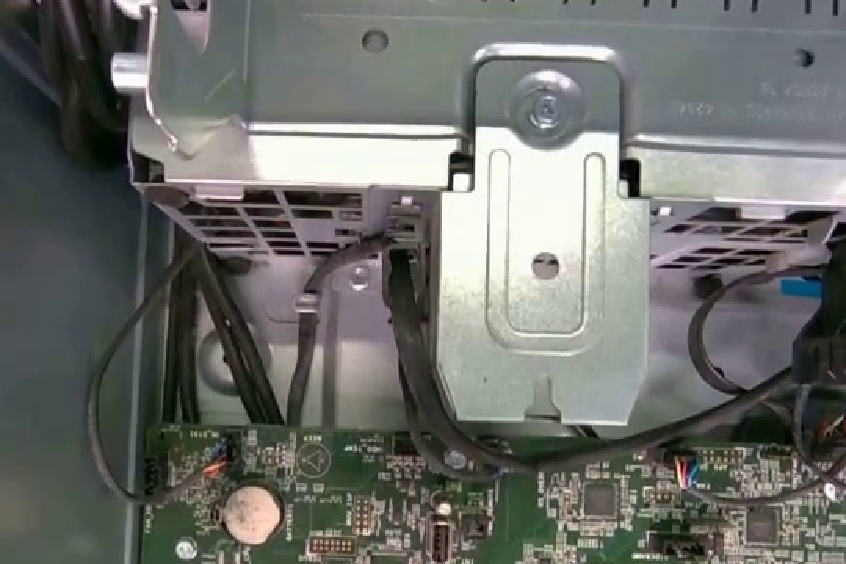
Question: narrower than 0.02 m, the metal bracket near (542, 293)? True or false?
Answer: False.

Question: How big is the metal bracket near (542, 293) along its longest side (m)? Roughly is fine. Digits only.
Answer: 0.08

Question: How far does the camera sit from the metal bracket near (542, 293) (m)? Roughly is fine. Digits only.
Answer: 0.14

